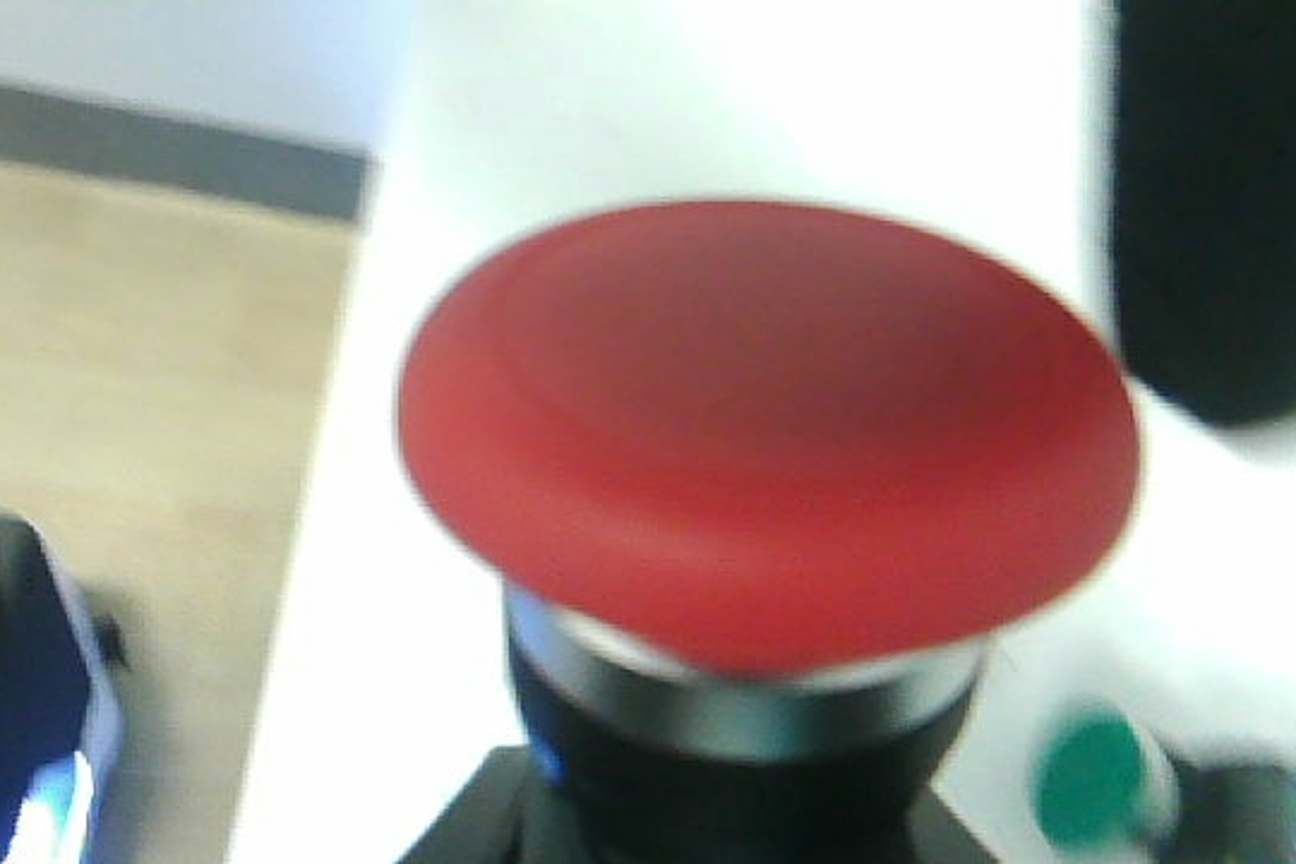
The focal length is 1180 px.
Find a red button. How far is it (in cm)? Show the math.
Position in the image: (776, 438)
Opposite edges: (402, 438), (1136, 438)
Span in the image = 1136 − 402 = 734 px
Actual span ≈ 4.9 cm
Depth = focal length × actual span / span in the image = 1180 × 4.9 / 734 = 7.9 cm
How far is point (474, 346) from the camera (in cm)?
7.8
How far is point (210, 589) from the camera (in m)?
1.101
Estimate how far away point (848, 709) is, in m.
0.076
